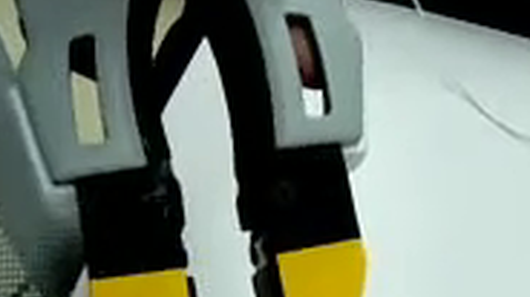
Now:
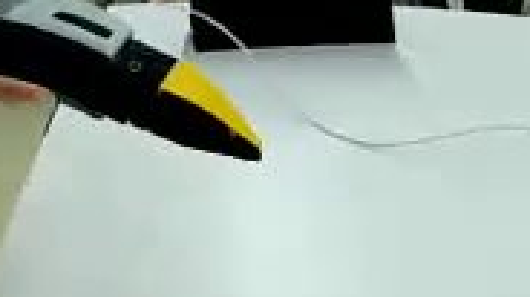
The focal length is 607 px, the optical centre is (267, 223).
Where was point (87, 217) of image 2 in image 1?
hidden
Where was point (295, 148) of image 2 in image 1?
[448, 119]
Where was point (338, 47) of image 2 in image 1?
[496, 32]
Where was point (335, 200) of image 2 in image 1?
[483, 182]
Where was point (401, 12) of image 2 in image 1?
out of view
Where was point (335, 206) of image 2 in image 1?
[482, 187]
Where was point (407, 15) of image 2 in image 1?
out of view
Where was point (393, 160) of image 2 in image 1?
out of view
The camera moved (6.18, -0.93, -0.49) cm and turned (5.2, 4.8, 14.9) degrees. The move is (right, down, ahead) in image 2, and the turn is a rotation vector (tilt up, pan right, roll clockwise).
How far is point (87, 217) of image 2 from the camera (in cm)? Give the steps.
Same point in image 1: hidden, so can't triangulate
Estimated depth: about 40.1 cm
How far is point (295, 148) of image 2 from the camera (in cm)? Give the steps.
Same point in image 1: (448, 119)
Lens distortion: too large to triangulate
Estimated depth: about 47.7 cm
